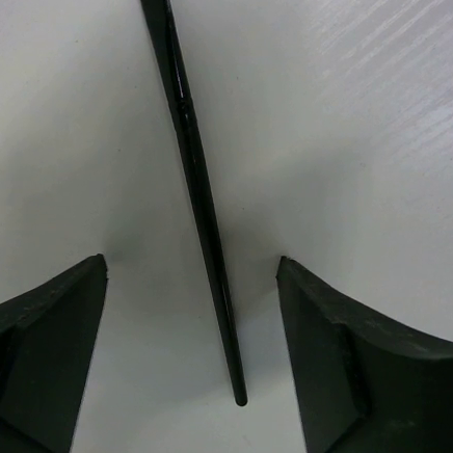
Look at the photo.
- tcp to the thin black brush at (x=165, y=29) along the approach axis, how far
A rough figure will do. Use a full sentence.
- The remaining forward travel before the fingers are even with the thin black brush at (x=165, y=29) is 3 centimeters.
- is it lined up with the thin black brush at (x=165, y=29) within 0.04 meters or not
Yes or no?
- no
